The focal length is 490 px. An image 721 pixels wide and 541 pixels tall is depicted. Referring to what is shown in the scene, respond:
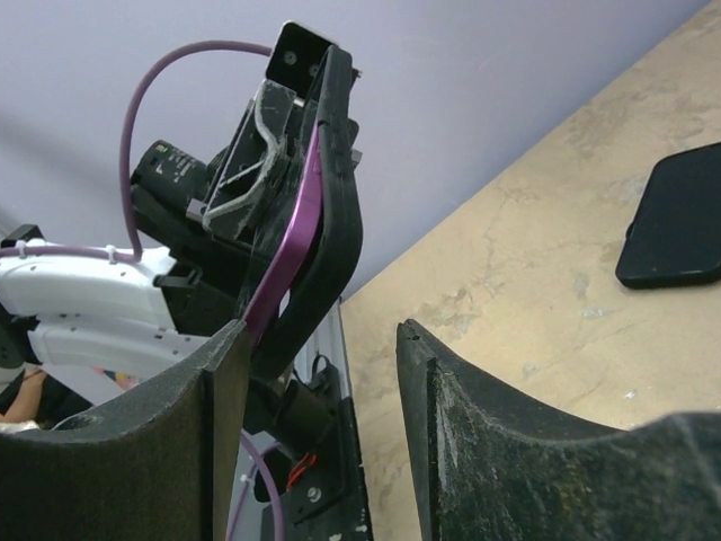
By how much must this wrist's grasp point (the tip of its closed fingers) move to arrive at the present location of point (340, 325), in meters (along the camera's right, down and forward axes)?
(-0.018, 0.061, 0.554)

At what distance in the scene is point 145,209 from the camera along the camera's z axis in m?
0.348

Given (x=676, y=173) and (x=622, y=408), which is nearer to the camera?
(x=622, y=408)

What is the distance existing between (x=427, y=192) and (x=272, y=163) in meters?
0.550

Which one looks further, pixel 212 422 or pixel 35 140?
pixel 35 140

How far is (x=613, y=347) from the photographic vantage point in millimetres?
373

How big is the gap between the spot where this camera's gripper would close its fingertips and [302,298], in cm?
1.5

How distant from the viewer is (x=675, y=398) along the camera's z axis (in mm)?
317

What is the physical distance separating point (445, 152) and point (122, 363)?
1.648 ft

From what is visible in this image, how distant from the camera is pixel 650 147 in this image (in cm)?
50.7

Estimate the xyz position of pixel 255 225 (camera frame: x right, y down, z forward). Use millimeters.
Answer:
(-54, -23, 246)

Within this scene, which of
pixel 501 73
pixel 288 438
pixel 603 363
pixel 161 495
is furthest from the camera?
pixel 501 73

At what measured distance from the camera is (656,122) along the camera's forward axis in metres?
0.532

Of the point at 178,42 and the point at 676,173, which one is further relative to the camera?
the point at 178,42

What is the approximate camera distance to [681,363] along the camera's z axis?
330 mm

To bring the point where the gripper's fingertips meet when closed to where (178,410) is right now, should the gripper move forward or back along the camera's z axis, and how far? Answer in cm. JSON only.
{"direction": "back", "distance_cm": 7.1}

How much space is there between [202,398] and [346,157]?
92 millimetres

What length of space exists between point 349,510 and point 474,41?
0.581 m

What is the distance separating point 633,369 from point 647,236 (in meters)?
0.121

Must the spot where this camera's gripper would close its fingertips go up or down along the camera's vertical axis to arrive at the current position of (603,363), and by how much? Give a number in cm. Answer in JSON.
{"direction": "down", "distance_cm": 5.1}

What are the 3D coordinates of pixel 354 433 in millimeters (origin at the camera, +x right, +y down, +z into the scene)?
(-7, 169, 505)

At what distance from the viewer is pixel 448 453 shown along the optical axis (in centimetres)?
8.6

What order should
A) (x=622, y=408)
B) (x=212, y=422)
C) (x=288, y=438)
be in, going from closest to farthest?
(x=212, y=422) → (x=622, y=408) → (x=288, y=438)

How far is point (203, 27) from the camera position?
2.010ft

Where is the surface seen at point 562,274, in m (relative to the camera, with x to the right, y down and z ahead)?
(0.186, 0.004, 0.464)

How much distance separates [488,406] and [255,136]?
0.760ft

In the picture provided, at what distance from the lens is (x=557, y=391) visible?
380 millimetres
